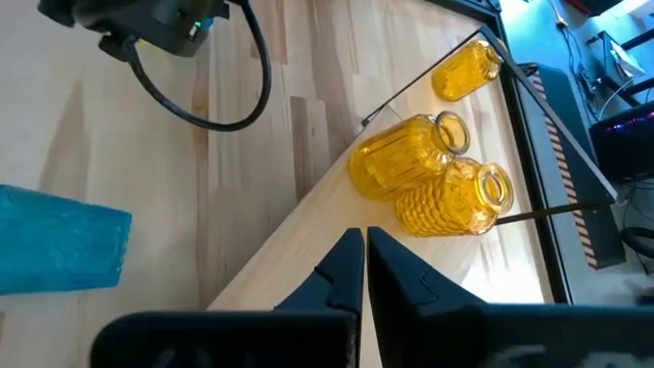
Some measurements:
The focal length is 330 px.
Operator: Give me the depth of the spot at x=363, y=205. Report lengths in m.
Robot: 0.332 m.
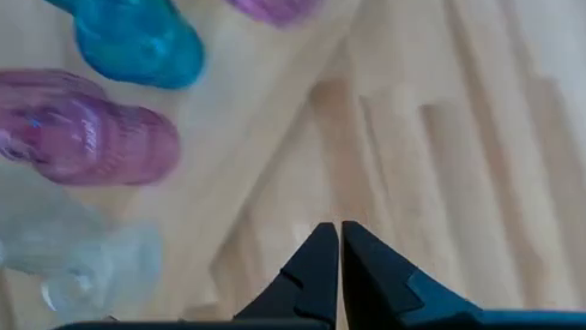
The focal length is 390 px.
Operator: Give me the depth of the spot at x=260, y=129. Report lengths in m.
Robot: 0.319 m.
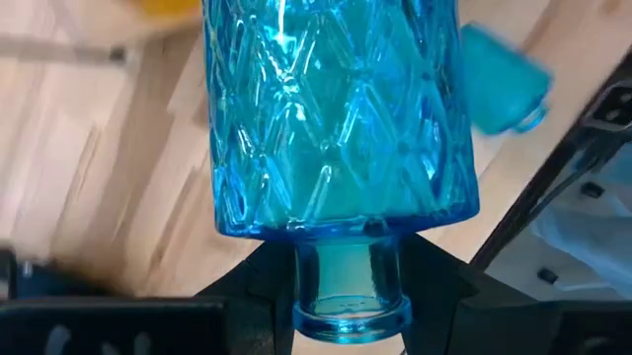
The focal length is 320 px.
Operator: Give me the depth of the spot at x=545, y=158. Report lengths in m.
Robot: 0.332 m.
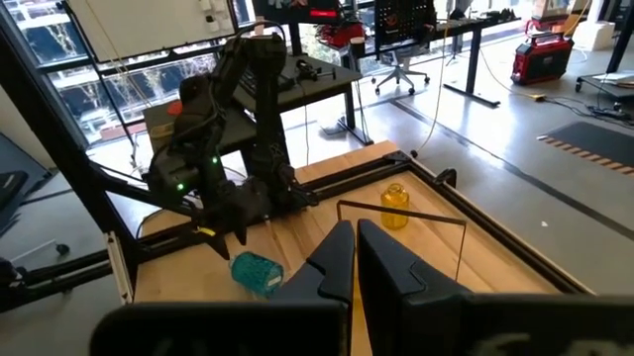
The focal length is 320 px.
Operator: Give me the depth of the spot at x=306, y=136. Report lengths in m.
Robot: 2.987 m.
